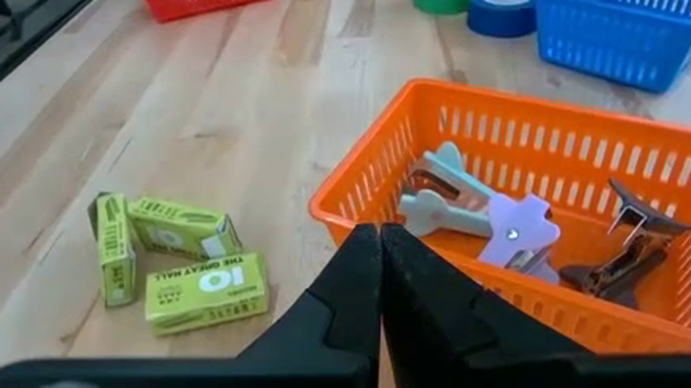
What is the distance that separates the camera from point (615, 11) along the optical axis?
1.047 ft

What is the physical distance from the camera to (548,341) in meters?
0.063

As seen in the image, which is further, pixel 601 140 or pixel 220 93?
pixel 220 93

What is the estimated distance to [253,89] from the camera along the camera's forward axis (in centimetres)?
38.9

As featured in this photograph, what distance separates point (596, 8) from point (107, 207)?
0.314 metres

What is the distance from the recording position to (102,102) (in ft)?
1.285

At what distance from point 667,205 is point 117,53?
43.6 centimetres

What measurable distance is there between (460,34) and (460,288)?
39.2 cm

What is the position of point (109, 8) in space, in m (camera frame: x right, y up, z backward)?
(-0.254, 0.199, -0.542)

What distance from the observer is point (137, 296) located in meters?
0.250

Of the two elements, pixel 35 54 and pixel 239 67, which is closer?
pixel 239 67

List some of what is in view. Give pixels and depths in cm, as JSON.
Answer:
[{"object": "orange tray", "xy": [583, 228], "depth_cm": 25.7}]

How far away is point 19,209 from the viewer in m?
0.305

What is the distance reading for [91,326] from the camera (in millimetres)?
240

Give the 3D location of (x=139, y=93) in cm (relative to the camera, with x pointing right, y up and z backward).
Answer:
(-16.1, 7.9, -39.8)

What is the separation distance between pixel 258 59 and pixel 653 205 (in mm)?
307

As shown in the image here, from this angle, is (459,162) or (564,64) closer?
(459,162)

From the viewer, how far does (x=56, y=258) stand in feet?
0.895
